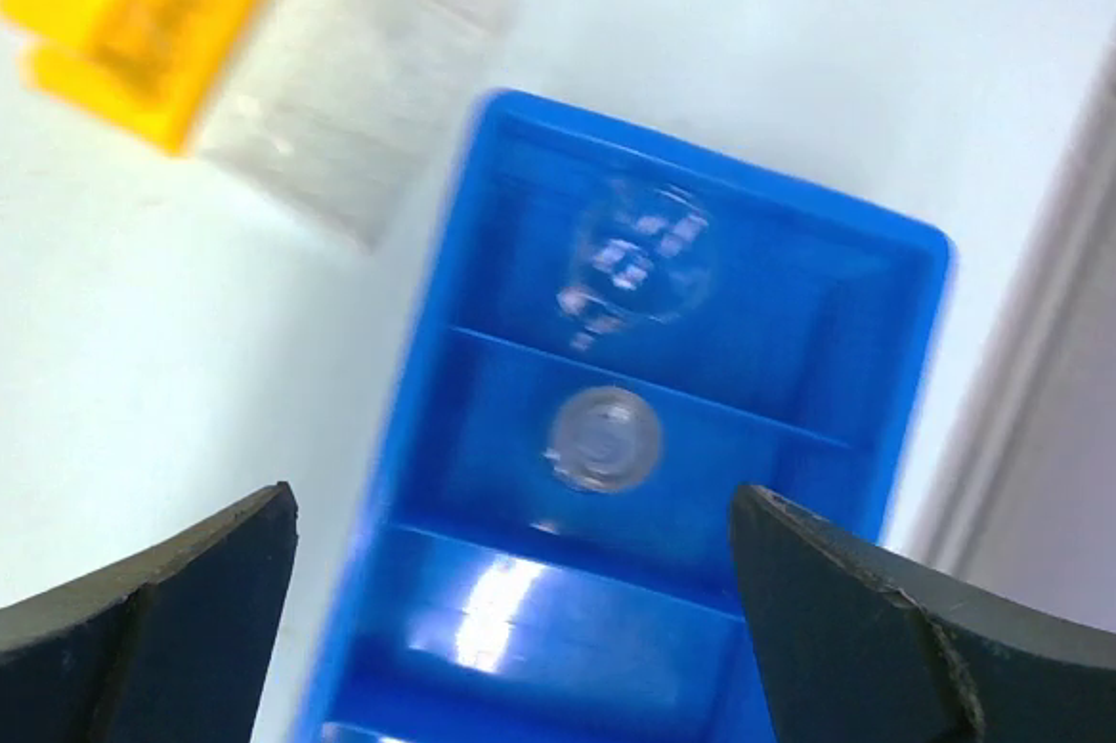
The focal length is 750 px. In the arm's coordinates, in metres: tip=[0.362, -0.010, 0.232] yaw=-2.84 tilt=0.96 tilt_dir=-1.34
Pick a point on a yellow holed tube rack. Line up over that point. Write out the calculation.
Yellow holed tube rack: pixel (136, 27)
Where the gripper would land: (475, 481)
Offset right in the picture ≈ -0.138 m
Offset up in the picture ≈ 0.184 m
Picture right, in the arm's axes = (cos(yaw), sin(yaw)) = (cos(-2.84), sin(-2.84)) = (-0.955, -0.297)
Picture up, in the arm's axes = (-sin(yaw), cos(yaw)) = (0.297, -0.955)
Move = offset right * picture right + offset up * picture up = -0.138 * (-0.955, -0.297) + 0.184 * (0.297, -0.955) = (0.186, -0.135) m
Goal = tip + move = (0.362, -0.010) + (0.186, -0.135) = (0.548, -0.145) m
Length of the move = sqrt(0.186^2 + (-0.135)^2) = 0.230 m
Lined up before the move (within 0.02 m)? 0.230 >= 0.02, so no
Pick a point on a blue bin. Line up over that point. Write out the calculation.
Blue bin: pixel (536, 694)
Where the gripper would land: (475, 481)
Offset right in the picture ≈ 0.029 m
Offset up in the picture ≈ -0.103 m
Picture right, in the arm's axes = (cos(yaw), sin(yaw)) = (cos(-2.84), sin(-2.84)) = (-0.955, -0.297)
Picture up, in the arm's axes = (-sin(yaw), cos(yaw)) = (0.297, -0.955)
Move = offset right * picture right + offset up * picture up = 0.029 * (-0.955, -0.297) + (-0.103) * (0.297, -0.955) = (-0.058, 0.090) m
Goal = tip + move = (0.362, -0.010) + (-0.058, 0.090) = (0.304, 0.080) m
Length of the move = sqrt((-0.058)^2 + 0.090^2) = 0.107 m
Lined up before the move (within 0.02 m)? 0.107 >= 0.02, so no
